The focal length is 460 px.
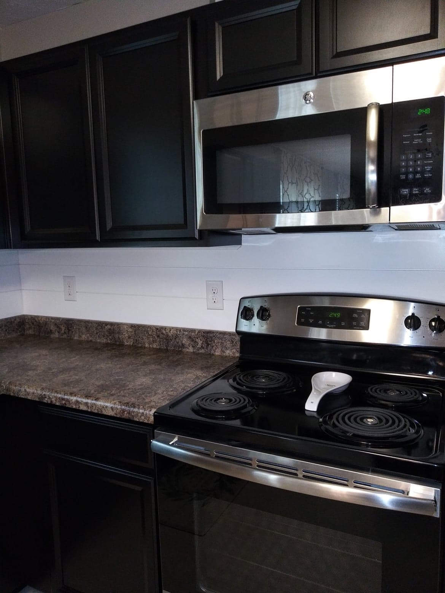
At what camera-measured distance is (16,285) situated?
2.32 meters

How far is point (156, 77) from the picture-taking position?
1.54 m

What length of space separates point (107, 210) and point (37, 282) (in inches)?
32.1

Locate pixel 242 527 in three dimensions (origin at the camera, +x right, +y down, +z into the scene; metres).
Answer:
(0.05, 0.58, 1.17)

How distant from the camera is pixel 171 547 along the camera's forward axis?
129 cm

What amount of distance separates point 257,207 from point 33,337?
1418 mm

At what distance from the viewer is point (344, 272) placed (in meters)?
1.61

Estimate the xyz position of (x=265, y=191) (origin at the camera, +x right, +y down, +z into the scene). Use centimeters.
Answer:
(13, -31, 137)

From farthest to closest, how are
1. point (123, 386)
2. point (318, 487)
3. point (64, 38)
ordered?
point (64, 38) > point (123, 386) > point (318, 487)

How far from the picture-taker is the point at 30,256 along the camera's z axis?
230cm

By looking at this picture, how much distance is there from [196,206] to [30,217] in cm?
81

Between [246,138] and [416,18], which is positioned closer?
[416,18]

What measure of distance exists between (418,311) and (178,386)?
784 mm

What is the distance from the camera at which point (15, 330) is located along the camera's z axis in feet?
7.48

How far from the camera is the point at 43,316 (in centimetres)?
230

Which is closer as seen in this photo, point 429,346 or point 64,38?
point 429,346

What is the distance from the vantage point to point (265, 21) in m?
1.34

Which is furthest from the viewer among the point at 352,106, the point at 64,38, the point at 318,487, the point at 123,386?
the point at 64,38

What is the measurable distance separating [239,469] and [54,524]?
84 cm

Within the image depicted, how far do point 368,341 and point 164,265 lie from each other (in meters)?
0.89

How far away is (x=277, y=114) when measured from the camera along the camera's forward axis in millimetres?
1327

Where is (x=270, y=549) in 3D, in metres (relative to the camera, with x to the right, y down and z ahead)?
(0.12, 0.62, 1.14)

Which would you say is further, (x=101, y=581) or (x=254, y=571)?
(x=101, y=581)
